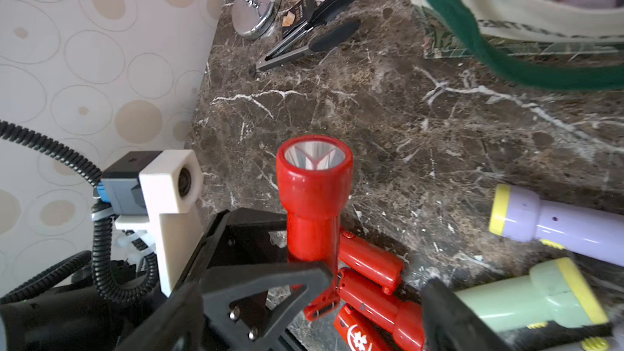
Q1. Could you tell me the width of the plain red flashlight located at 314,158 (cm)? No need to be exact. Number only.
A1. 4

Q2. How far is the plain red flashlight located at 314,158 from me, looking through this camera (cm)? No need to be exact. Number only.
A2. 16

